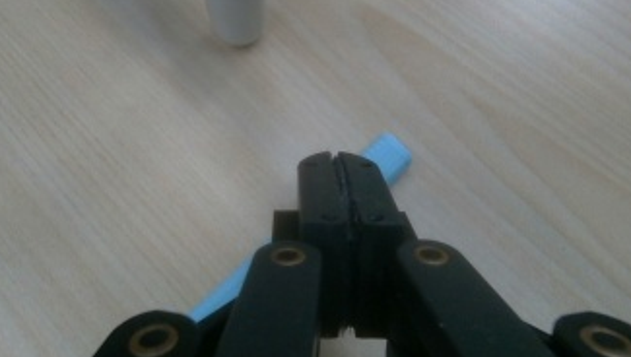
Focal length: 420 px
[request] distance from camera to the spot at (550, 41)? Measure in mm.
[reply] 144 mm.
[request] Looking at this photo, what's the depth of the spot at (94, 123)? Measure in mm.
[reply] 127 mm.
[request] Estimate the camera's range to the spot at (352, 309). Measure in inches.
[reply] 3.2 in.
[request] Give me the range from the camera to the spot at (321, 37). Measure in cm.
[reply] 14.0 cm.
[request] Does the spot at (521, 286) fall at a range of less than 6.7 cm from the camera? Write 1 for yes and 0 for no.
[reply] 0
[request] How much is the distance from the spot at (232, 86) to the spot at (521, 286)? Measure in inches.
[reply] 4.0 in.
